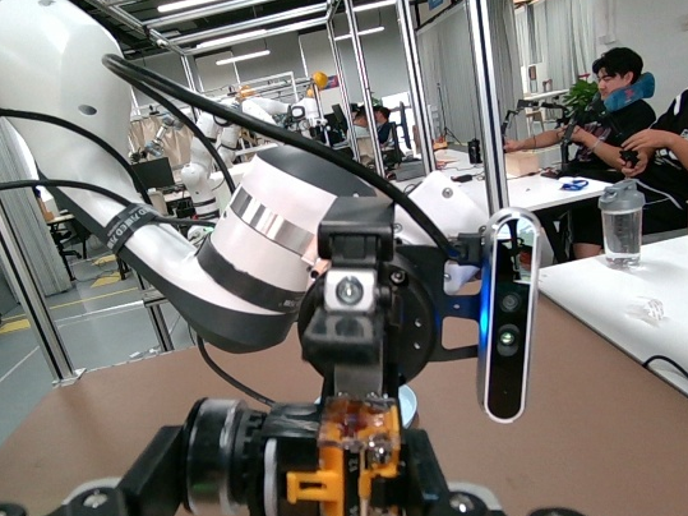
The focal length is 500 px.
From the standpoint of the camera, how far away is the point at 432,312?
0.812 ft

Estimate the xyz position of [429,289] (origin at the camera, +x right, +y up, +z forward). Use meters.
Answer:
(0.043, -0.016, 0.249)

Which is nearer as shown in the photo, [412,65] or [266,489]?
[266,489]

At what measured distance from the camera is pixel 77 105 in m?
0.371

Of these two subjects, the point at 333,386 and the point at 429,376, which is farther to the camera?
the point at 429,376

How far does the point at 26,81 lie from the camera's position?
14.29 inches

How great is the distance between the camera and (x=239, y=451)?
0.140 m

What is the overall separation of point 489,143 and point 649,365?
591 mm

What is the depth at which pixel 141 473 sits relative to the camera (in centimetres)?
12.3

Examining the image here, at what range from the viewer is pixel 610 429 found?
0.681 m

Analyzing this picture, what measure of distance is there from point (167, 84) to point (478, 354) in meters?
0.228

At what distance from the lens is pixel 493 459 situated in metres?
0.672

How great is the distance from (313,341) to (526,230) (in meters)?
0.121

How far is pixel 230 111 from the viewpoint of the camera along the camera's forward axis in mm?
263

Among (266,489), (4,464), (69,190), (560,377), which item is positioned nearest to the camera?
(266,489)

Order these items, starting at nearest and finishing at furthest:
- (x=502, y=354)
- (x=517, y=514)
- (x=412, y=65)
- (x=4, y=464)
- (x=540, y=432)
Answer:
(x=502, y=354) → (x=517, y=514) → (x=540, y=432) → (x=4, y=464) → (x=412, y=65)

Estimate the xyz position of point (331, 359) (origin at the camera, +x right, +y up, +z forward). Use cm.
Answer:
(-0.4, -3.2, 15.6)

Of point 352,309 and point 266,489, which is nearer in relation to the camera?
point 266,489

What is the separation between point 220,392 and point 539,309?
0.696 meters

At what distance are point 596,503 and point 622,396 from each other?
0.223 metres

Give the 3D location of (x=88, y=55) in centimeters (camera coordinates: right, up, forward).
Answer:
(-19.6, 15.5, 37.4)

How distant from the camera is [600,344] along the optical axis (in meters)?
0.887

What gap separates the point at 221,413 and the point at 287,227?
179mm
